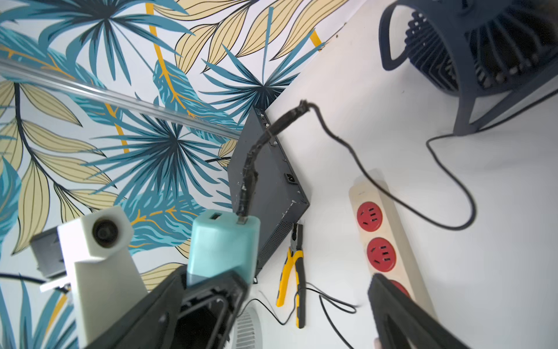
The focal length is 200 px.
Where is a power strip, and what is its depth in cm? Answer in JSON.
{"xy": [389, 208], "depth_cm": 25.6}
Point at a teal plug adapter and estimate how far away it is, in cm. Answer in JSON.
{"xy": [223, 244], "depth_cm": 11.6}
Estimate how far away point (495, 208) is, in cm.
18.6
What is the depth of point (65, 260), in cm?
12.2
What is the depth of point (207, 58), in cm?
54.5
